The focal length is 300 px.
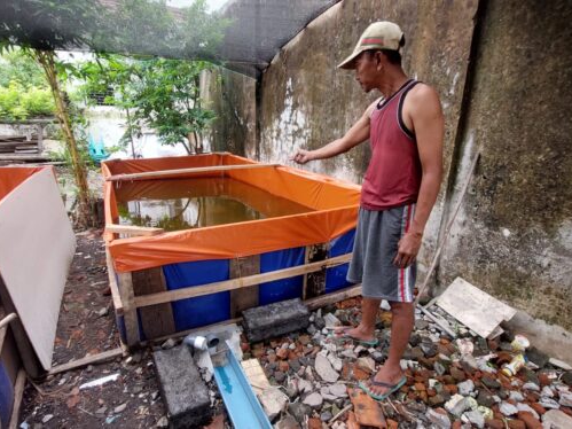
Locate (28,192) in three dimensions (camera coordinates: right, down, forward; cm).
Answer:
(-195, -17, 211)

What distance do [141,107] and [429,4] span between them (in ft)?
15.0

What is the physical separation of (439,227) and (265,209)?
2.00 metres

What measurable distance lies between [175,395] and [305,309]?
3.20 ft

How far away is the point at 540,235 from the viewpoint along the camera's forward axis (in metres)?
1.90

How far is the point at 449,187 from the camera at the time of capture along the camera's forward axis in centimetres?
235

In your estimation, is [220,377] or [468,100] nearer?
[220,377]

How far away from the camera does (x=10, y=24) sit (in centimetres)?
269

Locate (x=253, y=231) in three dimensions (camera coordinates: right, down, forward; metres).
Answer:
(-0.22, 0.11, 1.92)

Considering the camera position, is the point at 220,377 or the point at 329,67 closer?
the point at 220,377

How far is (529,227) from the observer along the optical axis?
1.95 metres

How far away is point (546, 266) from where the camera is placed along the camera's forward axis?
189 centimetres

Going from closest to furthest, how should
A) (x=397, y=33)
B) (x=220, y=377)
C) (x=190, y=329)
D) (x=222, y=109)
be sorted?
(x=397, y=33), (x=220, y=377), (x=190, y=329), (x=222, y=109)

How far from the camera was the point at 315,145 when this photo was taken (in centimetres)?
387

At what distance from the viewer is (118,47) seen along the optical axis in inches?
133

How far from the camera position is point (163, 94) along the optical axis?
5088 millimetres

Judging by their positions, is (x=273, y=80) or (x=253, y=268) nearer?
(x=253, y=268)

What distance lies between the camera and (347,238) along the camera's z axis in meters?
2.40

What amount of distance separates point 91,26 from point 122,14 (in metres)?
0.40

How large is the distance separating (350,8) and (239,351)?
11.3 ft

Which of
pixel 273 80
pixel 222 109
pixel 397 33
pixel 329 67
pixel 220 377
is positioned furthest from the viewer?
pixel 222 109

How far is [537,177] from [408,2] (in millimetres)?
1740

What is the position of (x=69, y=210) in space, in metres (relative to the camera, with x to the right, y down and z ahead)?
(-3.02, -0.05, 3.94)
